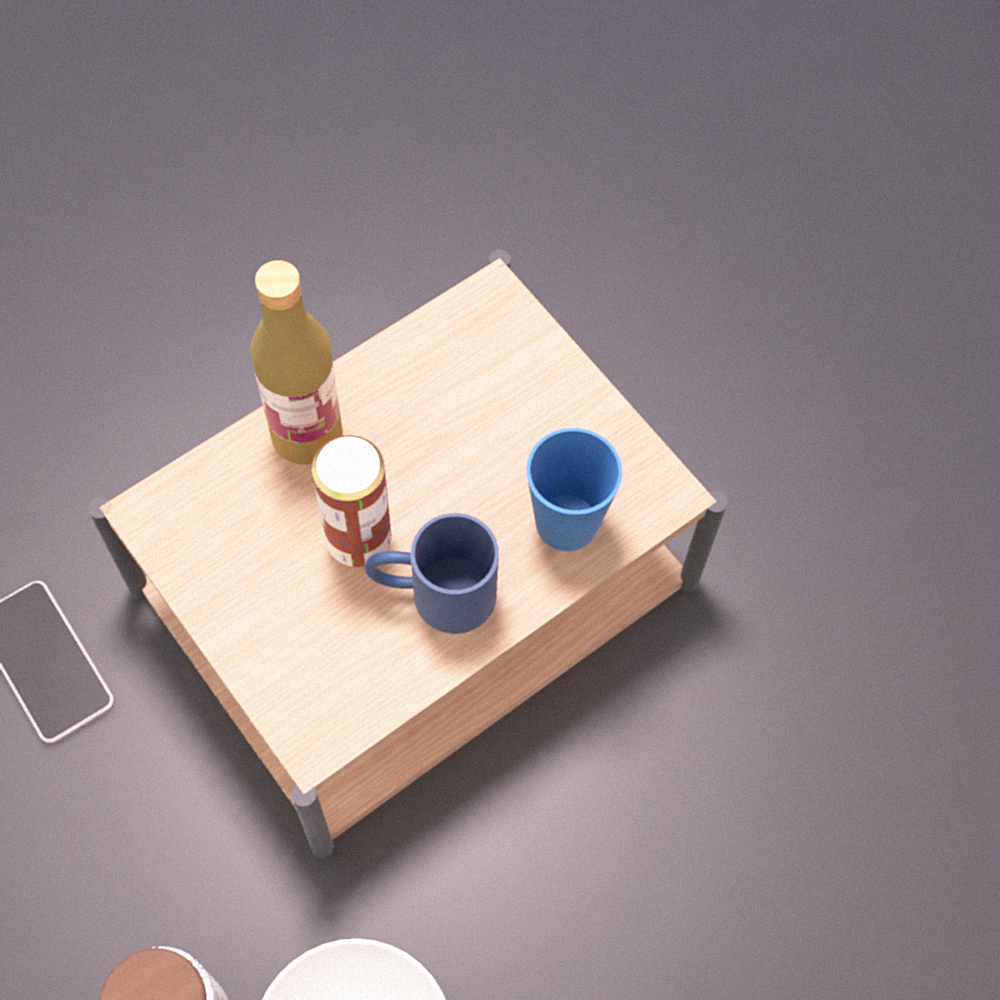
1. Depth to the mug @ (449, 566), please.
125 centimetres
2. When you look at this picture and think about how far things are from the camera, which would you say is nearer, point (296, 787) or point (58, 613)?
Point (296, 787)
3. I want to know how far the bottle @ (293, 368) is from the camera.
116 centimetres
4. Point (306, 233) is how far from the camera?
160 centimetres
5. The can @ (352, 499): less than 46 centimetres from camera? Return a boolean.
False
